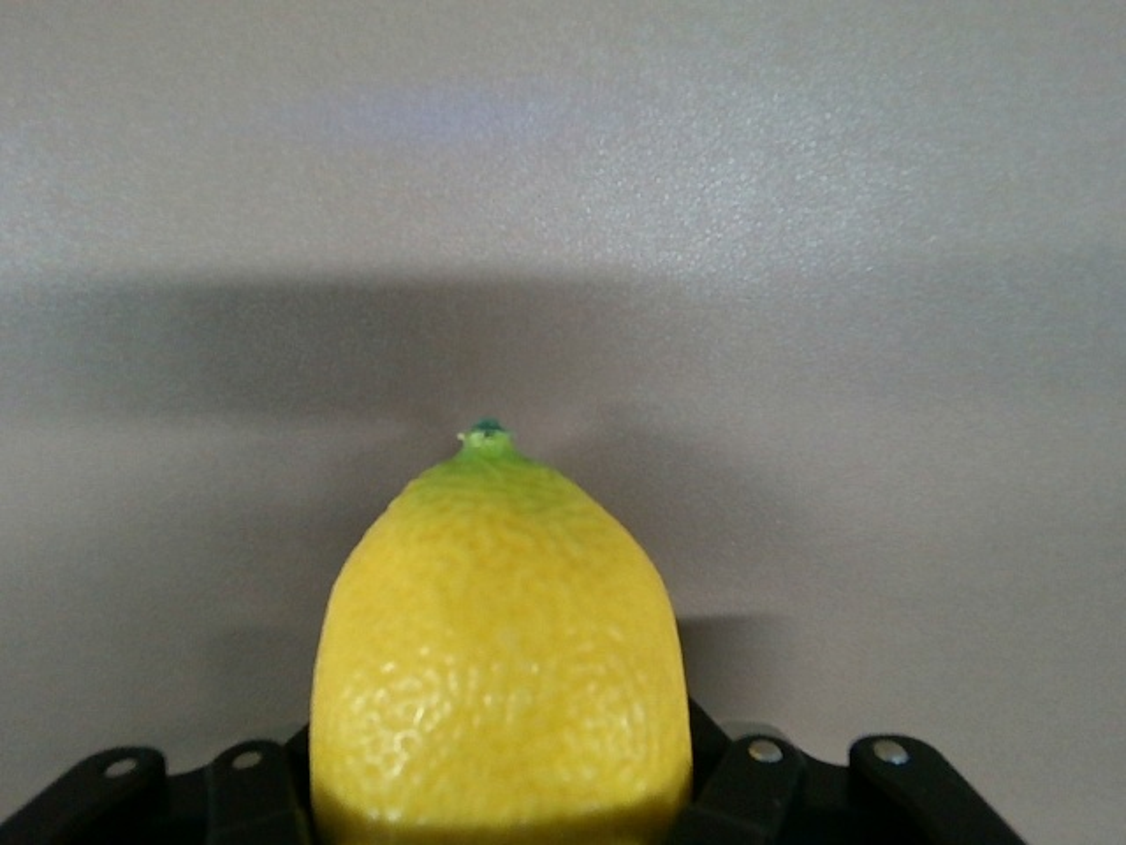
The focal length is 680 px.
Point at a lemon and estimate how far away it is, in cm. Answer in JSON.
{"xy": [502, 699], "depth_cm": 9.1}
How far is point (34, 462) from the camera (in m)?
0.145
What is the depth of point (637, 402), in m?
0.144
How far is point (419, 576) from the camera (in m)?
0.100
